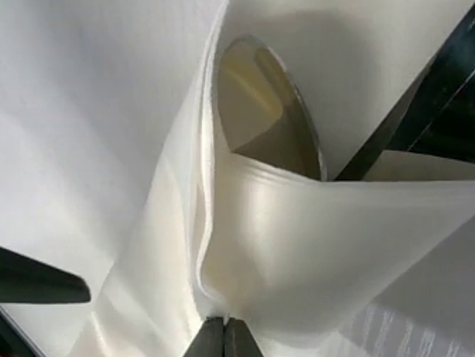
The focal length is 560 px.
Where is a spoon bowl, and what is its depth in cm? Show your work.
Location: (270, 104)
Edge pixels: (225, 131), (300, 101)
Span in pixels = √((300 − 225)² + (131 − 101)²) = 81 px
Actual span ≈ 1.9 cm
Distance = focal length × actual span / span in pixels = 560 × 1.9 / 81 = 13.1 cm
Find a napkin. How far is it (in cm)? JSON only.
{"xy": [342, 246], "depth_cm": 12.9}
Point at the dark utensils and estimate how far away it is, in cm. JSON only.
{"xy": [455, 68], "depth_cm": 9.8}
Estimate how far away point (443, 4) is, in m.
0.100
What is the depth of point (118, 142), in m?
0.212
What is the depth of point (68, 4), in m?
0.196
